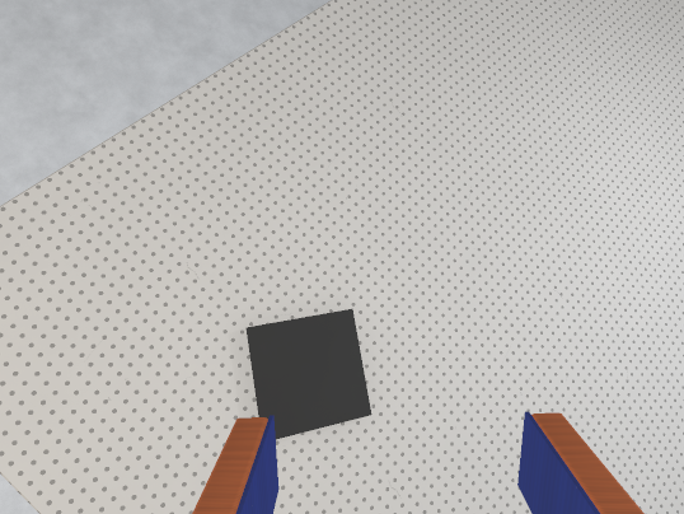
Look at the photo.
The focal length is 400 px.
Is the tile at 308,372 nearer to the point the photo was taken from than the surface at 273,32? yes
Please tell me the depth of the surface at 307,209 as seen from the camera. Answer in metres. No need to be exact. 0.39 metres
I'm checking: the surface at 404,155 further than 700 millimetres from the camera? no
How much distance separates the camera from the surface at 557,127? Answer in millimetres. 469 millimetres
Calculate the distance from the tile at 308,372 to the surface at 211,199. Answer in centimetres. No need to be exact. 18 centimetres
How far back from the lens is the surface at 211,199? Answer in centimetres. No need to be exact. 37 centimetres
